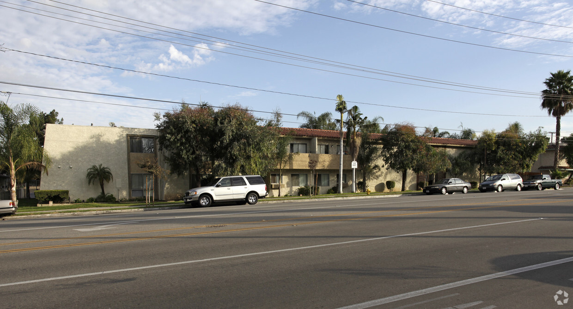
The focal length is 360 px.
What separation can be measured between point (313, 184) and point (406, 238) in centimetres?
2630

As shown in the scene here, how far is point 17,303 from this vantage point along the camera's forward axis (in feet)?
16.3

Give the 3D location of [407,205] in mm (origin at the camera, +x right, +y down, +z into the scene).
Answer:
(6121, 2587, 18156)

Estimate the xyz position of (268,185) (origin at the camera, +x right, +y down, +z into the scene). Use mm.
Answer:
(-1657, 2861, 33375)

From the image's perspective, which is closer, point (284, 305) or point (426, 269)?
point (284, 305)

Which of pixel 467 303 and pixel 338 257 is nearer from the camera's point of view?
pixel 467 303

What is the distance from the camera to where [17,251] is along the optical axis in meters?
8.45

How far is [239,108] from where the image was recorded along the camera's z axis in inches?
1061

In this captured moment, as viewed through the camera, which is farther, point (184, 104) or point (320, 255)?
point (184, 104)

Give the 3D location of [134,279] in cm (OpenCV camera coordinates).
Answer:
(-254, 209, 599)

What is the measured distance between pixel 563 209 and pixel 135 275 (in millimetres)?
17814

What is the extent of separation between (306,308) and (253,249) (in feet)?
11.6

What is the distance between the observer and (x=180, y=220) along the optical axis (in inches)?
525

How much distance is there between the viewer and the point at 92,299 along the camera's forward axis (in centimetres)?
511

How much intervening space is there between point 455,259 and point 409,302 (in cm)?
280

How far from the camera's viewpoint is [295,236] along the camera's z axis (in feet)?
31.3

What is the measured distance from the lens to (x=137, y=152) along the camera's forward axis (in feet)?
97.2

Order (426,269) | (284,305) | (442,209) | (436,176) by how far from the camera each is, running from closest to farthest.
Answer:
1. (284,305)
2. (426,269)
3. (442,209)
4. (436,176)

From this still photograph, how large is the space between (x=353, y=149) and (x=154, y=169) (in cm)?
1862

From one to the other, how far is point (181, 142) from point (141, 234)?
15.9 metres

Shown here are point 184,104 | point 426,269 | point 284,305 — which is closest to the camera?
point 284,305

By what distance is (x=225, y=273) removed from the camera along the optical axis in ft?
20.5

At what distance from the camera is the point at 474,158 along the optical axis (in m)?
42.3
